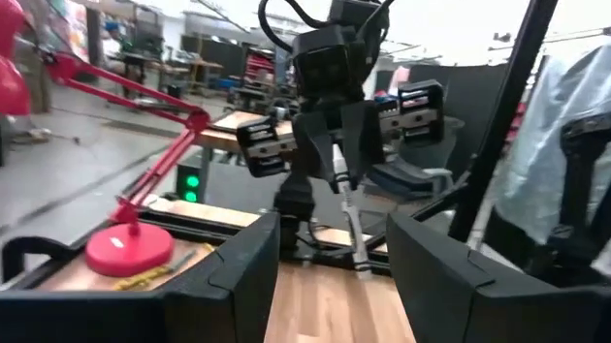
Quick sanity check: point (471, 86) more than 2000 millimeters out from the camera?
Yes

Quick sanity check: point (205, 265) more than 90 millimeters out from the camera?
No

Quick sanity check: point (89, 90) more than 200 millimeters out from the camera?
Yes

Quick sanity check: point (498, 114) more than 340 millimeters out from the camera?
Yes

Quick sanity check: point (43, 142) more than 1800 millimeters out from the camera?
Yes

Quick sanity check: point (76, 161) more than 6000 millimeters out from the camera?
No

